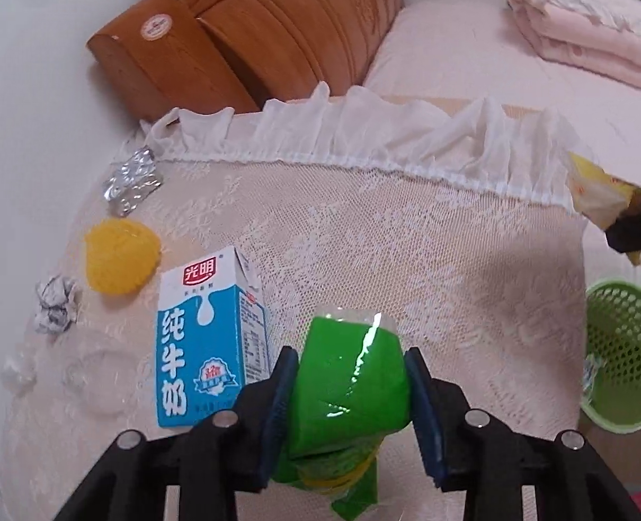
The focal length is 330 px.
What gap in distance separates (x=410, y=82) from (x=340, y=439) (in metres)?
0.948

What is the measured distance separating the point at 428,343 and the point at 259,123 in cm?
26.7

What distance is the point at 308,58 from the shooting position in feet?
1.855

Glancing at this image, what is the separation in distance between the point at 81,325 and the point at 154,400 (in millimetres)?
145

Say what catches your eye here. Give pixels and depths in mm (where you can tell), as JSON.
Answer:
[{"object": "green snack wrapper", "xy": [349, 392], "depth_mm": 84}, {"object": "folded pink quilt", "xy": [599, 33]}, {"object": "crumpled paper ball", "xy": [55, 305]}, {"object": "blue milk carton", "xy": [206, 339], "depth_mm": 169}, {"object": "green mesh trash basket", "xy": [625, 355]}, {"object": "lace-covered table", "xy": [381, 254]}]

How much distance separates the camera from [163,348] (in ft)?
0.578

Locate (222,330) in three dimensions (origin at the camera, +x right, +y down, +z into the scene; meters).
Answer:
(-0.054, 0.037, 0.170)

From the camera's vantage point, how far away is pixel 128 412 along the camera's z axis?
0.681ft

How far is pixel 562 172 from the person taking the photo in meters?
0.196

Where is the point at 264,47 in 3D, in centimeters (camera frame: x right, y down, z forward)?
(-10.3, -36.4, 46.8)

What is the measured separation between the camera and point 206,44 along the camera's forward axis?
1.316 feet

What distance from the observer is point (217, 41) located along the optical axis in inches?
16.21

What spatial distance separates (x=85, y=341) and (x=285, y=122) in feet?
0.973

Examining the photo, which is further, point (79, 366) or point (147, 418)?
point (79, 366)

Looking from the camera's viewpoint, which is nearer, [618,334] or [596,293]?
[596,293]

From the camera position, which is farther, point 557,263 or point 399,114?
point 399,114

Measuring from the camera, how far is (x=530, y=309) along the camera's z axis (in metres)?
0.162

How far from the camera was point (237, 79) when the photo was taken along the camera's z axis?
1.543ft
